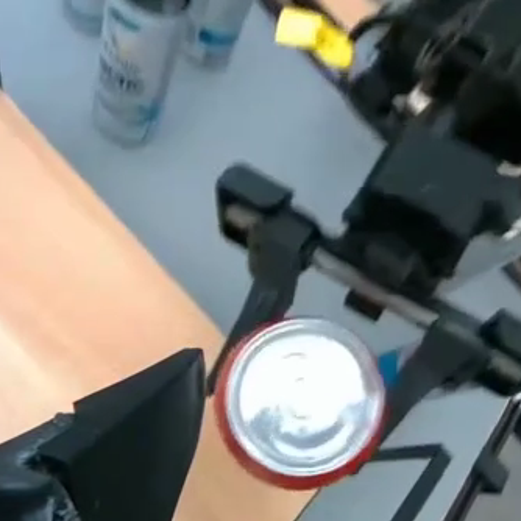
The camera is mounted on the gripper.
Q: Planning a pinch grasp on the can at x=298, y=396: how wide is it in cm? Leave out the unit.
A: 5.9
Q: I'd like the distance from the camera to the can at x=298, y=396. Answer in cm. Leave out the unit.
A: 17.9
